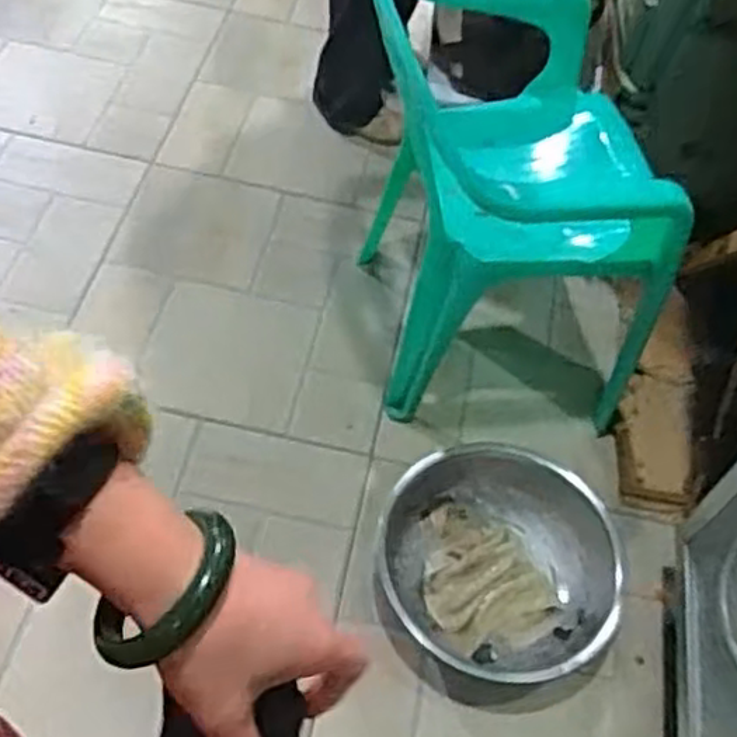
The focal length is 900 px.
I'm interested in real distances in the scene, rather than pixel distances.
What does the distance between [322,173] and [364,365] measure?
1.701 ft

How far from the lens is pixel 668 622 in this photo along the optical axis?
1.463 meters

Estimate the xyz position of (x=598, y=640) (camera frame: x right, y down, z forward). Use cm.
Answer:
(33.5, 39.7, 130.8)

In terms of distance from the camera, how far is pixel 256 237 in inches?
74.53

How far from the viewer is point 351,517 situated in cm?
150.3

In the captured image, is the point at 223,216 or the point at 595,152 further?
the point at 223,216

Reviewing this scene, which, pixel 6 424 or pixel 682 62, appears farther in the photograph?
pixel 682 62

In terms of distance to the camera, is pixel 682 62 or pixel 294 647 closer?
pixel 294 647

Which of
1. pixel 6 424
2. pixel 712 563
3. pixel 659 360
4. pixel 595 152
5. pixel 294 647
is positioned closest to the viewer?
pixel 6 424

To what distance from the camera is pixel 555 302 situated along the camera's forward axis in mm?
1803

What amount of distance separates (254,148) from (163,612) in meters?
1.784

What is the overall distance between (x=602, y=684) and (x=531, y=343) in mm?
685

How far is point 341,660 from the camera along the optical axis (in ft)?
1.403

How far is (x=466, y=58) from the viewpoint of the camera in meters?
1.809

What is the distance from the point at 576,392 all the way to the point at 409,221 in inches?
19.32

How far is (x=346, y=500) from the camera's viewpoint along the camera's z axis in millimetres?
1531

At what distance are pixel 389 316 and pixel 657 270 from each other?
23.33 inches

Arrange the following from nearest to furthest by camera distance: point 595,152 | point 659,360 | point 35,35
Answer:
point 595,152 < point 659,360 < point 35,35

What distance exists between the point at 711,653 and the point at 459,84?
1211 mm

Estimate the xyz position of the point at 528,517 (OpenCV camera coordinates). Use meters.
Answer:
(0.263, 0.244, 1.474)

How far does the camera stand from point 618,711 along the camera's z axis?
1357mm

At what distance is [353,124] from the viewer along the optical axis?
2095 mm

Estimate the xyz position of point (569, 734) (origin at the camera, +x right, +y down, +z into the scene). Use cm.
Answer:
(29.8, 54.5, 133.5)
